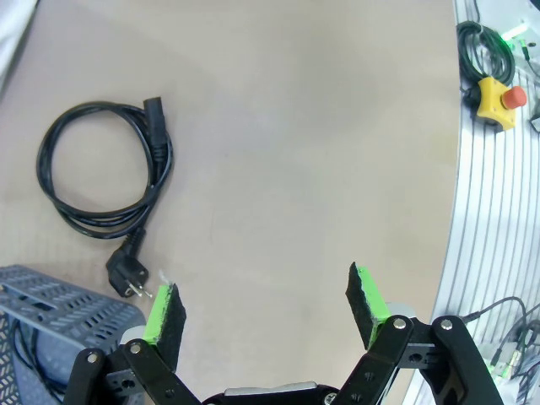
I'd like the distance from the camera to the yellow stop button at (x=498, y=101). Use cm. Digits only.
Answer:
41
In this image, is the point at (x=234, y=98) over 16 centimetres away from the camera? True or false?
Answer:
True
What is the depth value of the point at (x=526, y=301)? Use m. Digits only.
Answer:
0.46
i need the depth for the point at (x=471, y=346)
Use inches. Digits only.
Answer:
3
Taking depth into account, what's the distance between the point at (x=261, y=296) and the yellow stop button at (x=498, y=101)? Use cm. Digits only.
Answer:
50
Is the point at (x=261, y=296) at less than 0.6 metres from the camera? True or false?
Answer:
True
